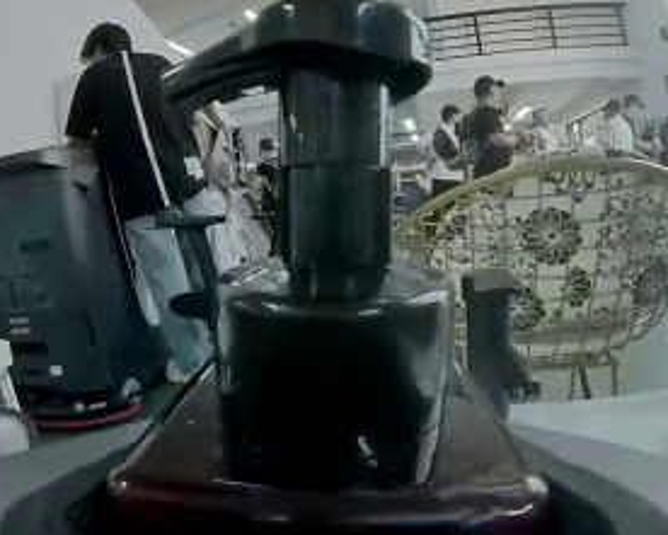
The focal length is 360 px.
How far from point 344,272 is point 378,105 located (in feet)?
0.118

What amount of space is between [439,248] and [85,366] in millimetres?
1294

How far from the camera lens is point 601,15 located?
4.082m

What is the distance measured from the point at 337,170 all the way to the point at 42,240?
56.18 inches

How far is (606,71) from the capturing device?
13.860 feet

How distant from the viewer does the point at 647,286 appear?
415 millimetres

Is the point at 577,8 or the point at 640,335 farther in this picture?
the point at 577,8

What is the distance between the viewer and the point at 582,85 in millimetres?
4479

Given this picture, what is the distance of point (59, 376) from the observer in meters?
1.131

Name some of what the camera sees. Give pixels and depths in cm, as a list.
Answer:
- dark brown pump bottle [325, 354]: 6.8 cm

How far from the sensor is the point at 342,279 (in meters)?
0.074

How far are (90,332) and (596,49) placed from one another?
6.696 m

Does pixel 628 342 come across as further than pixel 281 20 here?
Yes

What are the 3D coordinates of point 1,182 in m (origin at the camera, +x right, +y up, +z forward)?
(-1.190, 0.286, 1.019)

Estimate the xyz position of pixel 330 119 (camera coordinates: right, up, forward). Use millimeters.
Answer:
(-1, 30, 71)

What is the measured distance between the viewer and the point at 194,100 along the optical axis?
85 mm

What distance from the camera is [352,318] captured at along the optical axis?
2.62 inches

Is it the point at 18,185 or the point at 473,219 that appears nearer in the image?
the point at 473,219
